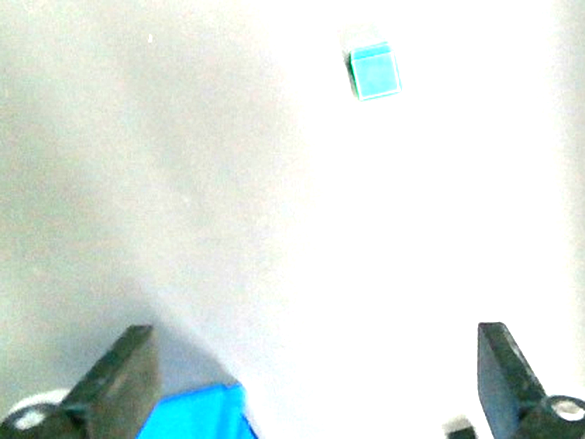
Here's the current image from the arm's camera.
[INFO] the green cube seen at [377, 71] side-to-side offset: Right: 29 mm
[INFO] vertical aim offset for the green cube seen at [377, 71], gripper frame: Up: 104 mm
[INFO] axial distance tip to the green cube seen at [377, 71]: 306 mm
